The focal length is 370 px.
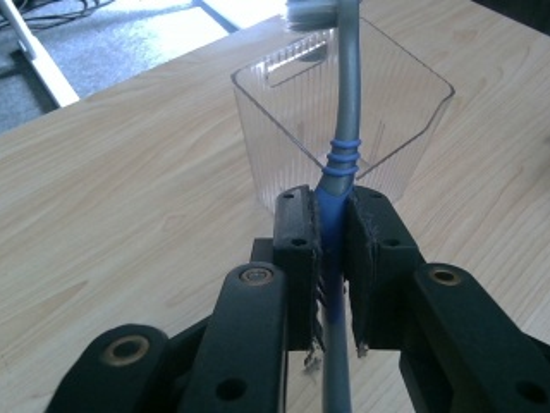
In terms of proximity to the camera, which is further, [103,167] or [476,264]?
[103,167]

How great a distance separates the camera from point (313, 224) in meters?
0.090

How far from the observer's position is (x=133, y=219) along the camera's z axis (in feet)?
0.994

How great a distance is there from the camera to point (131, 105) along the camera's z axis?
0.383 meters

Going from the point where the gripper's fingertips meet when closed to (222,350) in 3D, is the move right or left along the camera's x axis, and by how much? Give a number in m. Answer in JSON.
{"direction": "left", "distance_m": 0.023}

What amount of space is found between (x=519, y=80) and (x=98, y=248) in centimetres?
45.2

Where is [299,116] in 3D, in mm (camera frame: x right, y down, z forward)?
(19, -69, 283)

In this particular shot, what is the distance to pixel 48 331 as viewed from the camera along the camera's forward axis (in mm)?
253

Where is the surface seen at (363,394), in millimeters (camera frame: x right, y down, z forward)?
(54, 115, 224)

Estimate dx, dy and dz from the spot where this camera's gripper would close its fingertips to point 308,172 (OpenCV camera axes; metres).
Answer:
(0.003, -0.026, 0.095)

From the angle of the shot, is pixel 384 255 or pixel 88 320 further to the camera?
pixel 88 320

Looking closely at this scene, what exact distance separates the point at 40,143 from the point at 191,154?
14.2 centimetres

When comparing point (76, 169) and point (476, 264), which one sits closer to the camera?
point (476, 264)

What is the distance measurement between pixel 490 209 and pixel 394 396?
0.175m

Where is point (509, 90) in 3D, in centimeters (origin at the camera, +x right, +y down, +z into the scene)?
(25.2, -12.5, 38.7)

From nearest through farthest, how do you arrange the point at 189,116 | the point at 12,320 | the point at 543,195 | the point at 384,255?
1. the point at 384,255
2. the point at 12,320
3. the point at 543,195
4. the point at 189,116

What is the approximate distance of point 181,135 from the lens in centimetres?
35.6

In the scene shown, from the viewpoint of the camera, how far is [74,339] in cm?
24.9

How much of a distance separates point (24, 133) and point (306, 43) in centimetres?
28.5

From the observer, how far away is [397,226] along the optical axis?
0.084 metres

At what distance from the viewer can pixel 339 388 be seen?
9.0 cm

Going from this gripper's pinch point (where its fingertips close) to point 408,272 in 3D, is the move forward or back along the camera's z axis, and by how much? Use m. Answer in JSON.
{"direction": "back", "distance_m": 0.036}

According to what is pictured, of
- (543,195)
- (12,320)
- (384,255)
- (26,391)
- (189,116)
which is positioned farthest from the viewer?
(189,116)

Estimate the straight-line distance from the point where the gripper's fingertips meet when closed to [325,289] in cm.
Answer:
1.9

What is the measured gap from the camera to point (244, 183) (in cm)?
32.2

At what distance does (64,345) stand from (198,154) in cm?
18.0

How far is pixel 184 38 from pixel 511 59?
4.441 ft
